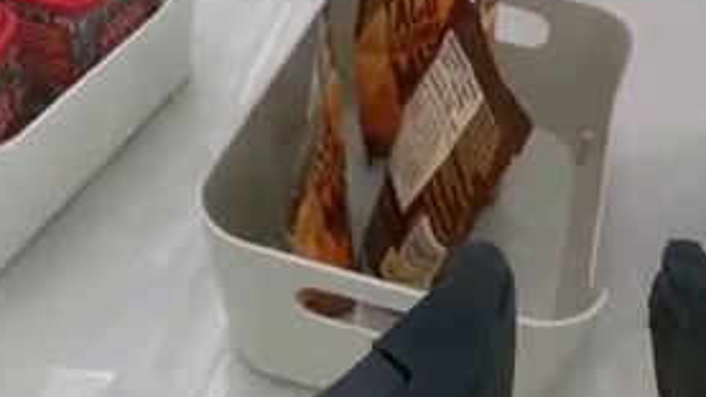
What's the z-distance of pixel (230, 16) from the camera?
Roughly 491 mm.
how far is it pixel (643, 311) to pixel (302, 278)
Roughly 171 mm.
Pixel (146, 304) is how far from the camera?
Roughly 351 mm.
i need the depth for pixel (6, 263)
Roughly 356 mm.
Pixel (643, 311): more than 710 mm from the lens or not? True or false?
False.
